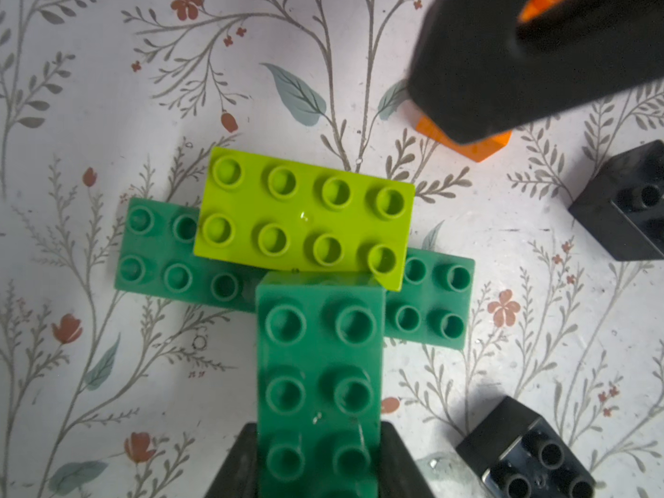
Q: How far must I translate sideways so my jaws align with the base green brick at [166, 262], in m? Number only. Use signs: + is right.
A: -0.058
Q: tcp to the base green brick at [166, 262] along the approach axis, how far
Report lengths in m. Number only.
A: 0.043
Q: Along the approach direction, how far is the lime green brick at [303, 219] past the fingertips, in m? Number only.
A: 0.026
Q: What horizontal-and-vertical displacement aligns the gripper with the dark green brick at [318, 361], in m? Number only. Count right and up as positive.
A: [-0.001, 0.034]
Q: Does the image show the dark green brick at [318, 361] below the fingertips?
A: no
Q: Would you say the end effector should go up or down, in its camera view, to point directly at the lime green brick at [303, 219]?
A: up
